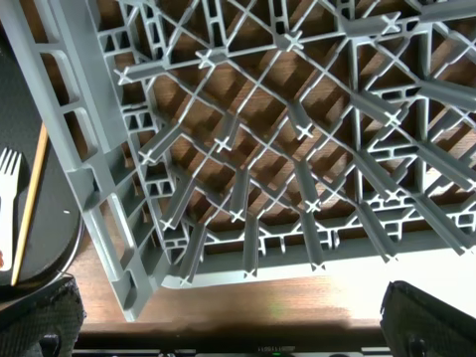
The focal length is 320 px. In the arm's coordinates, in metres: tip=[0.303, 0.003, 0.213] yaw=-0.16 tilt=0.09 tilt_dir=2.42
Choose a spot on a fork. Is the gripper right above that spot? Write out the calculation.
Fork: pixel (7, 168)
Spot straight below the gripper: (251, 132)
Gap right in the picture ≈ -0.248 m
Gap up in the picture ≈ -0.045 m
Picture right, in the arm's axes = (cos(yaw), sin(yaw)) = (cos(-0.16), sin(-0.16)) = (0.987, -0.159)
Picture up, in the arm's axes = (-sin(yaw), cos(yaw)) = (0.159, 0.987)
Move = gap right × picture right + gap up × picture up = -0.248 × (0.987, -0.159) + (-0.045) × (0.159, 0.987) = (-0.252, -0.005) m
New position = tip + move = (0.303, 0.003) + (-0.252, -0.005) = (0.051, -0.002) m
Length of the move = √((-0.252)² + (-0.005)²) = 0.252 m
Lined up (within 0.02 m)? 0.252 ≥ 0.02, so no
